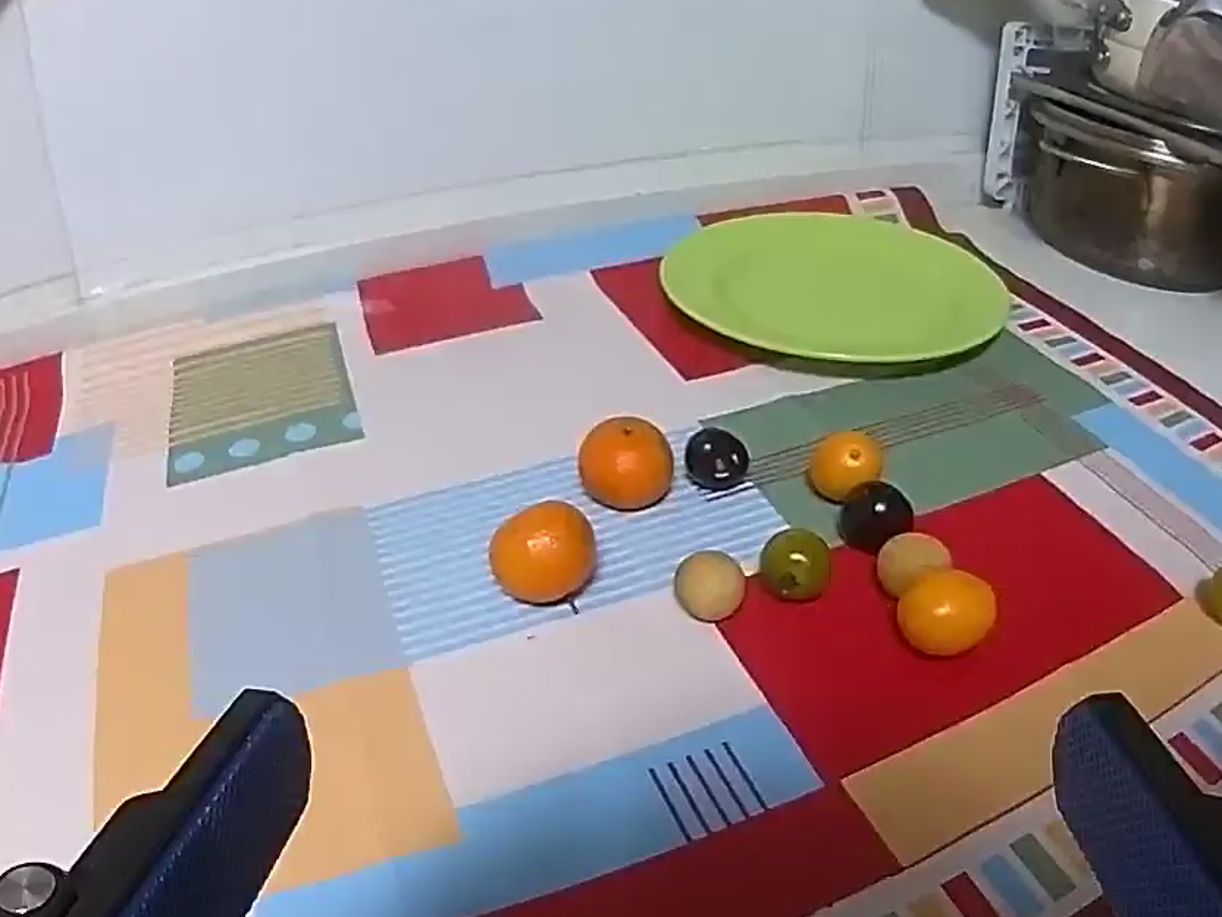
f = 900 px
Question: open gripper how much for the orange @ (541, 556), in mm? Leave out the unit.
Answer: 40

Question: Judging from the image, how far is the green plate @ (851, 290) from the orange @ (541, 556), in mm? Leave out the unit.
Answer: 328

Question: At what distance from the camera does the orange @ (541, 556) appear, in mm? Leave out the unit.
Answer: 323

